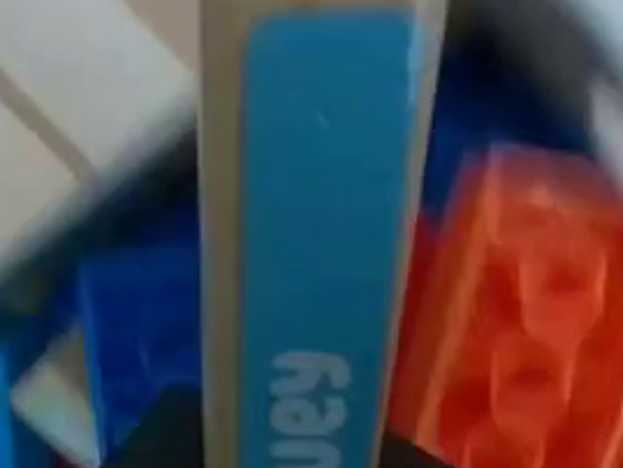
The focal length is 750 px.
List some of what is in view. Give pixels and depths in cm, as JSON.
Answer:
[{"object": "long wooden bar block", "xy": [311, 286], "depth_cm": 5.8}]

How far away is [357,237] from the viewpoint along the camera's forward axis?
5.7cm

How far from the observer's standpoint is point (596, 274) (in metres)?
0.126

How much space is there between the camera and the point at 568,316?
127 millimetres

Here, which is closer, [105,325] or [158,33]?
[105,325]

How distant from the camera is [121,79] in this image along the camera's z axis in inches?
7.93

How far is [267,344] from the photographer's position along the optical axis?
0.060 m

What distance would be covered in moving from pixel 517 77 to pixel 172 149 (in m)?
0.088

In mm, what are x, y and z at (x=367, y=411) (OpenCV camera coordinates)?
(4, 15, 64)

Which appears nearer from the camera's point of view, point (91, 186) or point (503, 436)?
point (503, 436)

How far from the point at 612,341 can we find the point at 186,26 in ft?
0.417

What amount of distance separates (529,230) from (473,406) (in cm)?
3.0

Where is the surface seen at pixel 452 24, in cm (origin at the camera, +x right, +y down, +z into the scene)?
(3.3, -5.0, 19.3)

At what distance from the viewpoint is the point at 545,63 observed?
0.631 feet

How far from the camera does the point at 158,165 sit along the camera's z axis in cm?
20.6

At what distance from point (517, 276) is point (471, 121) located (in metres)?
0.069

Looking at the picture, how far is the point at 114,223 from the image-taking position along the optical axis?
0.210 metres

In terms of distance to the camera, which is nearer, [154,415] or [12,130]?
[154,415]
